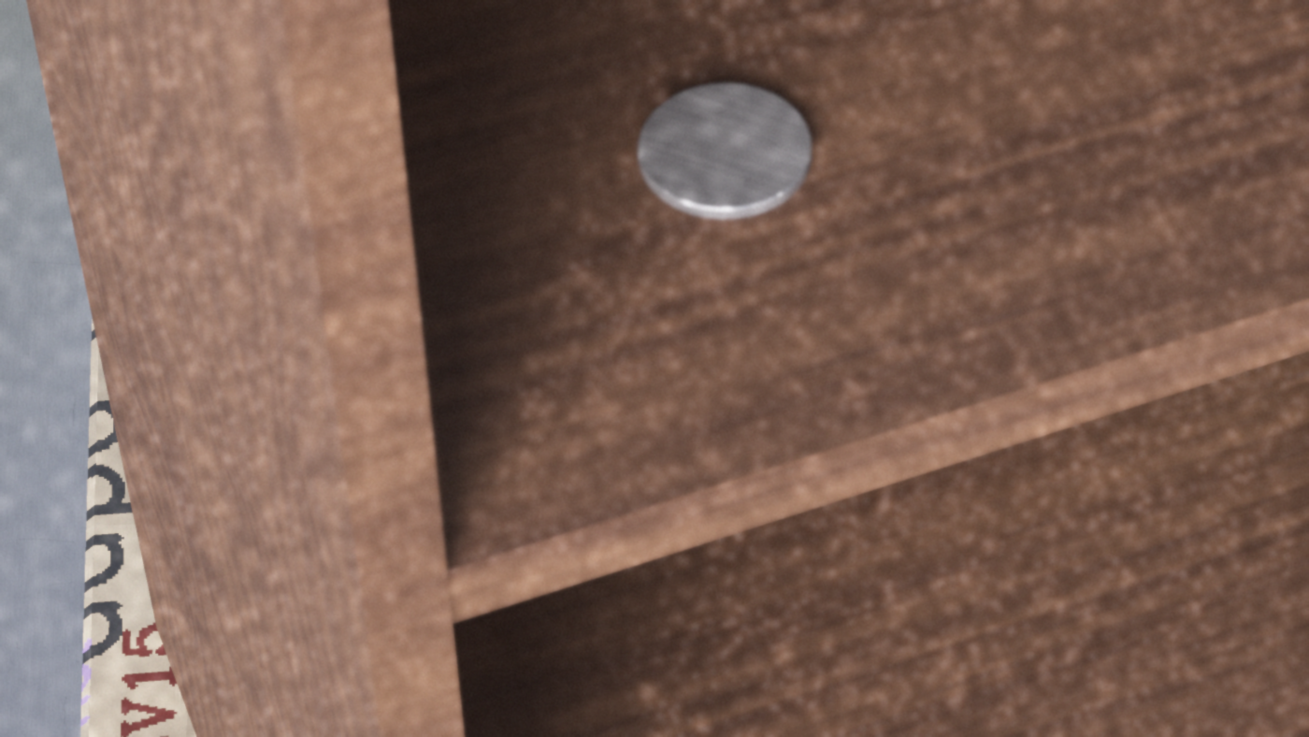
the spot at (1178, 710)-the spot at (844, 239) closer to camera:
the spot at (844, 239)
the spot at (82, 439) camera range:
182.1 centimeters
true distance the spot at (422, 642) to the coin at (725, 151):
8.0 centimeters
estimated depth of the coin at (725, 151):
49.9 centimeters
